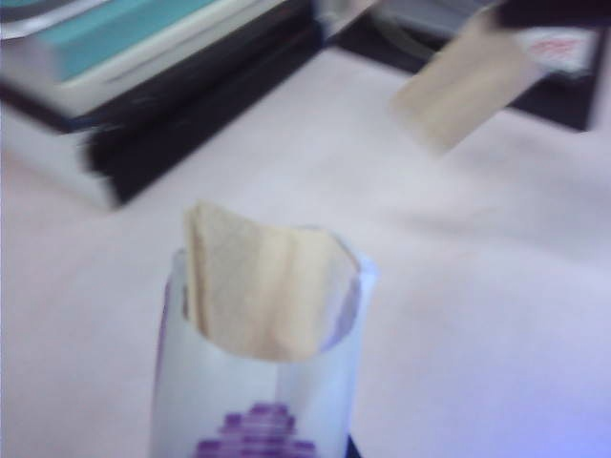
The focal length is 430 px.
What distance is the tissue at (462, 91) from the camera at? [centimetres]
25.2 cm.

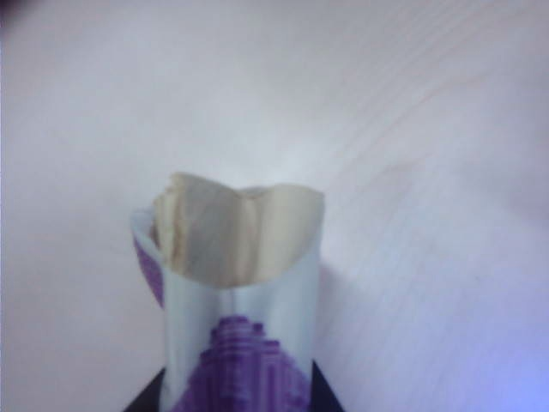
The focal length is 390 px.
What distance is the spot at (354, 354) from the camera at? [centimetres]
13.1 cm.

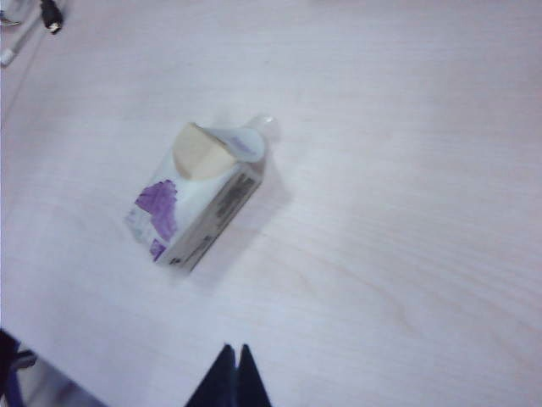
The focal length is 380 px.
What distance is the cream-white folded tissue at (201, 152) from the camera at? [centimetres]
21.8 cm.

